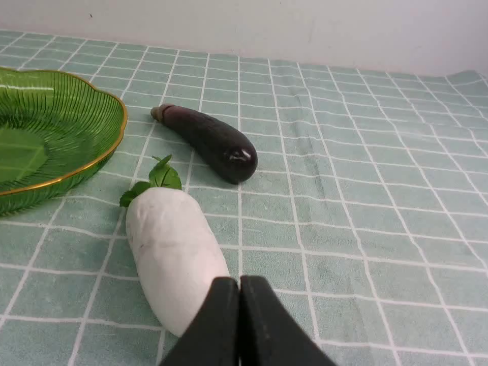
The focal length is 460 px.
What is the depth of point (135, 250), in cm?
28.8
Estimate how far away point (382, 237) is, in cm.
37.9
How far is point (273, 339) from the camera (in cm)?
8.4
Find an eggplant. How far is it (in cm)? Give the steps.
Location: (209, 140)
Edge pixels: (194, 150), (220, 121)
Span in the image = √((220 - 194)² + (150 - 121)²) = 39 px
True span ≈ 3.8 cm
Depth = focal length · true span / span in the image = 460 · 3.8 / 39 = 44.8 cm
